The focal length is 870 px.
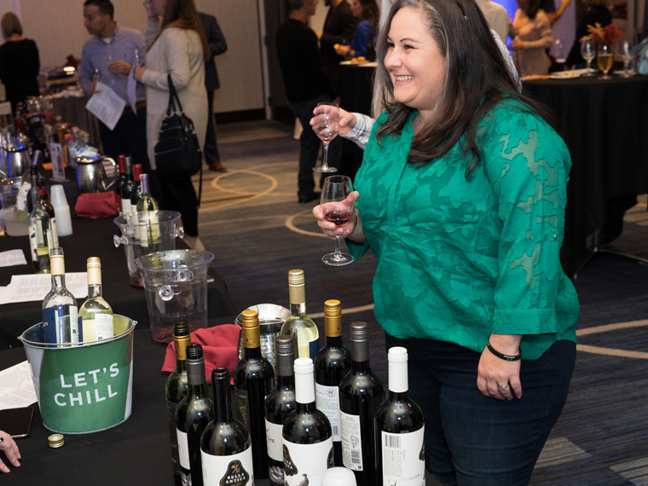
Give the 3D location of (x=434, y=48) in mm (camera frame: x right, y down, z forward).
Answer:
(213, -379, 1724)

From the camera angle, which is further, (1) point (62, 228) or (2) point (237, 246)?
(2) point (237, 246)

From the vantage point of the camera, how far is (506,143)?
5.41 feet

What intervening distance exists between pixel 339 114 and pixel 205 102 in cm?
311

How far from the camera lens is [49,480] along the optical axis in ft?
4.73

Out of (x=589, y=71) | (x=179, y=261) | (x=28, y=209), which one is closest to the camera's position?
(x=179, y=261)

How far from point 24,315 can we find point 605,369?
2.50 meters

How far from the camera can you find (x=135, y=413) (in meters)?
1.70

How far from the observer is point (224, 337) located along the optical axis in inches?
71.6

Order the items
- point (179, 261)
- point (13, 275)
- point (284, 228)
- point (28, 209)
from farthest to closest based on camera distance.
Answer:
point (284, 228)
point (28, 209)
point (13, 275)
point (179, 261)

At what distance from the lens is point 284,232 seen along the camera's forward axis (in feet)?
20.9

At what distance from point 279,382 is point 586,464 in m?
2.10

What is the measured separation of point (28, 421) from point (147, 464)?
311 millimetres

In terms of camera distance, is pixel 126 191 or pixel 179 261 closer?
pixel 179 261

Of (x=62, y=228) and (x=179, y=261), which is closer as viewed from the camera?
(x=179, y=261)

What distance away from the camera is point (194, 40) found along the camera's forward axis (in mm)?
5010

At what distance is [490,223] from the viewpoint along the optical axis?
1711mm

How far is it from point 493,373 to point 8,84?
23.1 feet

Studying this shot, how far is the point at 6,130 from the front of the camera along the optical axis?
452 cm

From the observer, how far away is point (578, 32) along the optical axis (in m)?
8.42

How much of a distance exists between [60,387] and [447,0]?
41.1 inches

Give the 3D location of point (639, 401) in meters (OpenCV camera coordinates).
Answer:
(1.21, 0.61, 3.50)

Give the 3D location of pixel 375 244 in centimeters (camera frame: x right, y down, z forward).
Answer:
(11, 0, 197)
